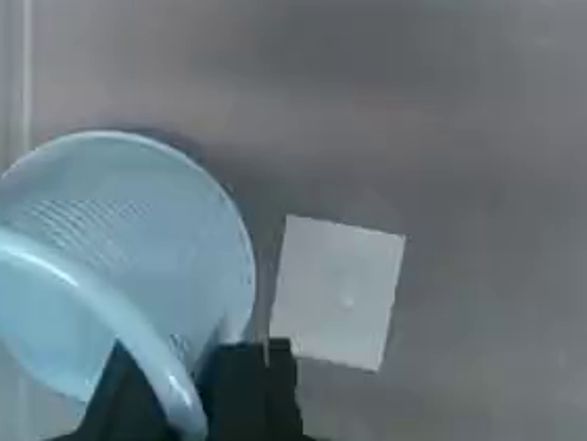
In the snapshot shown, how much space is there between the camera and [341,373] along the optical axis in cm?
26.0

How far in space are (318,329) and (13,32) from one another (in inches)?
5.04

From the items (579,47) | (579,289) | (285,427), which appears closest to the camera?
(285,427)

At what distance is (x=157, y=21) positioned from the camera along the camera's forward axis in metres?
0.226

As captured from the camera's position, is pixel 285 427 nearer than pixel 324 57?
Yes

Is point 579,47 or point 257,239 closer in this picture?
point 579,47

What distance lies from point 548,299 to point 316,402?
3.09 inches

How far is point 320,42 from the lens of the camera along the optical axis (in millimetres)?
223

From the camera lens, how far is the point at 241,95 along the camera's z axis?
231 mm

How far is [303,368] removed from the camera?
261mm

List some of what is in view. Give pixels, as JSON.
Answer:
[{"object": "translucent rectangular clear plastic box", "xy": [420, 34]}]

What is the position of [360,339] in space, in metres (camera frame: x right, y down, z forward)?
(0.020, 0.036, 0.255)

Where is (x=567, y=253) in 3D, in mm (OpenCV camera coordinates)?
(78, 9, 237)

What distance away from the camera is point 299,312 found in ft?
0.831

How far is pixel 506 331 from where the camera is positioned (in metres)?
0.248

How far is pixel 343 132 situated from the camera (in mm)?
231

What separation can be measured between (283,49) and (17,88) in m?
0.081
